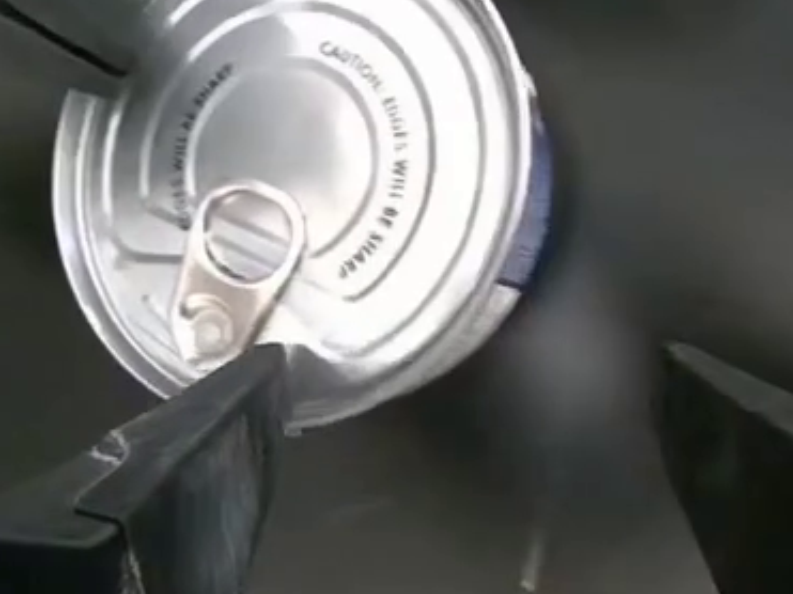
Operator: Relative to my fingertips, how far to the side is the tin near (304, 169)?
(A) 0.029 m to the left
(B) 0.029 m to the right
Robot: A
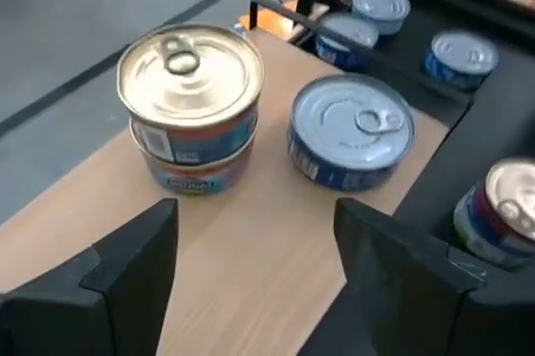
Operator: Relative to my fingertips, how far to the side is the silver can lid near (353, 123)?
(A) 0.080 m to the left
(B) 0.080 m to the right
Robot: B
